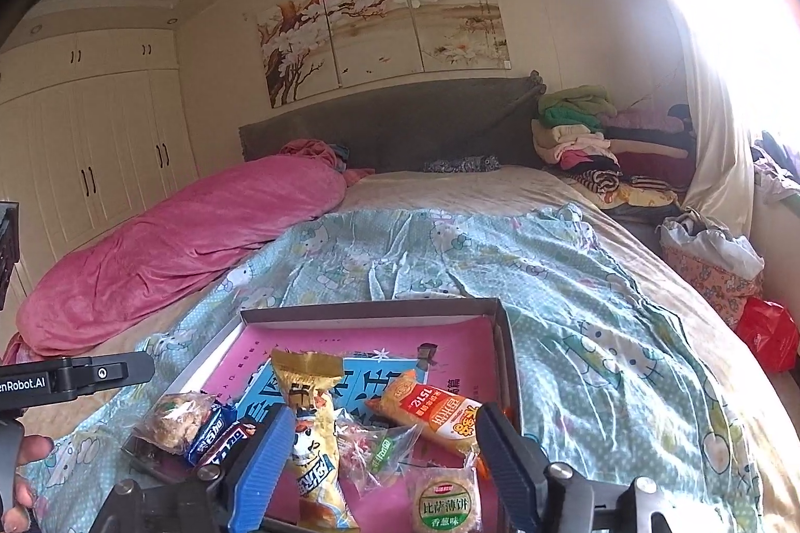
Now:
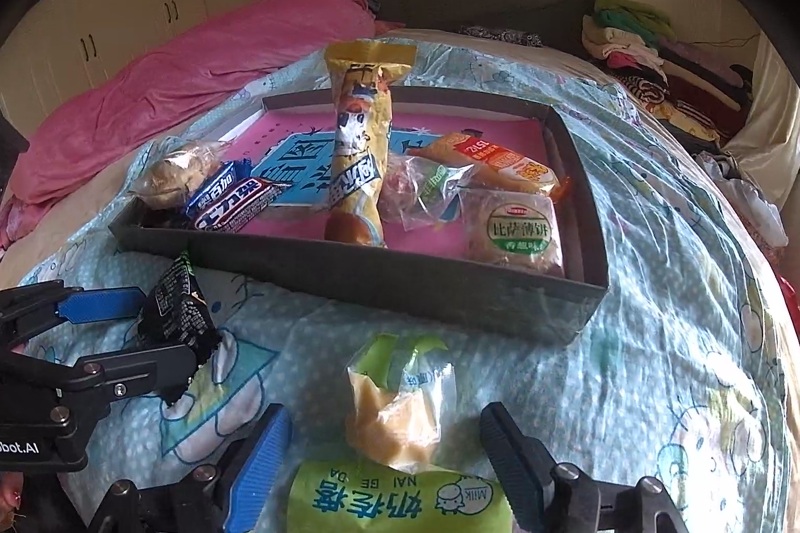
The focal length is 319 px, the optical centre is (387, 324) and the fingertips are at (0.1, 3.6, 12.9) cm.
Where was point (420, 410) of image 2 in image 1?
out of view
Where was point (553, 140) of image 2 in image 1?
[501, 338]
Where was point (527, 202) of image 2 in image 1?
[452, 477]
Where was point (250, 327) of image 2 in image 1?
out of view
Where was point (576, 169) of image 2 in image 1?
[513, 391]
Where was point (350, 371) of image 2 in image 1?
out of view
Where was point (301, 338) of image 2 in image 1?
out of view
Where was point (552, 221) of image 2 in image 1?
[473, 491]
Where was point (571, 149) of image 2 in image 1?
[512, 361]
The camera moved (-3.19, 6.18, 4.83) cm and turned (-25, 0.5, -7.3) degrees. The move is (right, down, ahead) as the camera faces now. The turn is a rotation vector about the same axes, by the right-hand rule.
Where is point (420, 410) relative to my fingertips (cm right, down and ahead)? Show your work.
In image 1: out of view, so can't triangulate
Estimated depth: about 10.4 cm
Right of the camera = (x - centre x) * depth / focal length = (420 - 387) * 10.4 / 319 = 1.1 cm
Down from the camera = (y - centre y) * depth / focal length = (410 - 324) * 10.4 / 319 = 2.8 cm
From the fingertips = (right, down, depth) - fingertips = (1.1, 2.8, 10.4) - (0.1, 3.6, 12.9) = (1.0, -0.8, -2.5) cm
Is that point where the fingertips would close? maybe
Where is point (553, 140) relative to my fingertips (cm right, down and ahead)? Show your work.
In image 1: (501, 338)
Lens distortion: too large to triangulate
Estimated depth: about 19.6 cm
Right of the camera: about 13.2 cm
Down from the camera: about -14.6 cm
From the fingertips = (right, down, depth) - fingertips = (13.2, -14.6, 19.6) - (0.1, 3.6, 12.9) = (13.1, -18.2, 6.7) cm
Is that point where the fingertips would close? no
